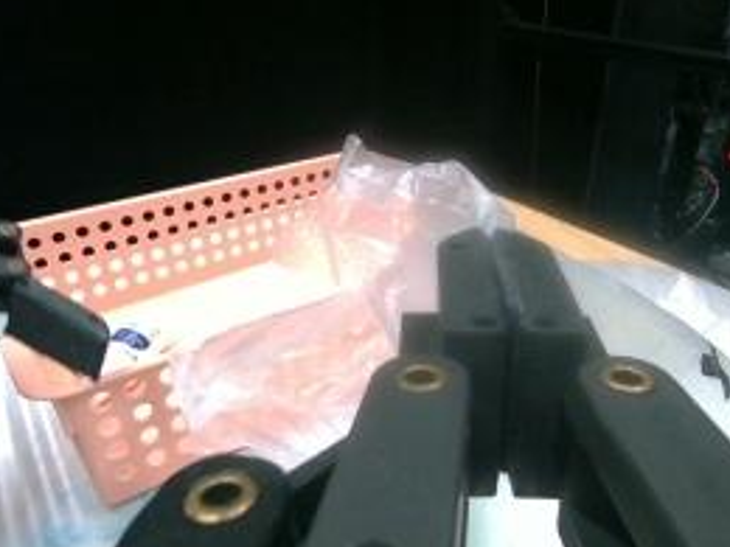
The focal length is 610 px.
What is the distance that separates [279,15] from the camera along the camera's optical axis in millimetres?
1255

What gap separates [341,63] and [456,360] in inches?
55.00

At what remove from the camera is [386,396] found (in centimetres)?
6.9

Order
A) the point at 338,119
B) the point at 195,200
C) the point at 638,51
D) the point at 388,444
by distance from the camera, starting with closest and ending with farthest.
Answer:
the point at 388,444 < the point at 195,200 < the point at 638,51 < the point at 338,119

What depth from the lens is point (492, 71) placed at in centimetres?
143.2

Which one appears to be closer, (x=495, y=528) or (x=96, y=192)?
(x=495, y=528)

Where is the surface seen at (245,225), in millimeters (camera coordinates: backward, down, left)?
(-519, -40, 96)

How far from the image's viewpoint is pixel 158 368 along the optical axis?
0.296 m

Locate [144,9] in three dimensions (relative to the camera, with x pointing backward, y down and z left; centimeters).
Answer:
(-109.1, -45.5, 37.4)

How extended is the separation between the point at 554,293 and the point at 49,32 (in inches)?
44.45

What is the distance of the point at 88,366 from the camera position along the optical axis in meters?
0.240

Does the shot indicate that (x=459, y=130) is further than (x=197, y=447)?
Yes

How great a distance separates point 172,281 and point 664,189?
166.4 centimetres

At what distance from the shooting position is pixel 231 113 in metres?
1.263

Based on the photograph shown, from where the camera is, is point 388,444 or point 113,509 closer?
point 388,444

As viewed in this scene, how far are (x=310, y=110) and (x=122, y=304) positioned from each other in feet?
3.204

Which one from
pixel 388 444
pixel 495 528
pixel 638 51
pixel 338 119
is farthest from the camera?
pixel 338 119

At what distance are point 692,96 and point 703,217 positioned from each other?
0.383 metres

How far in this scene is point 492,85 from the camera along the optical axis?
1.446 metres

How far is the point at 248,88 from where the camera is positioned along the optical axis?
1269mm

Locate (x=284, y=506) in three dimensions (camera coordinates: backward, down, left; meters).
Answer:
(-0.058, 0.021, 0.007)

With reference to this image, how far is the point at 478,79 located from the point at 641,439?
4.860ft

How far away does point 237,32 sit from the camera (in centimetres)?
121.0
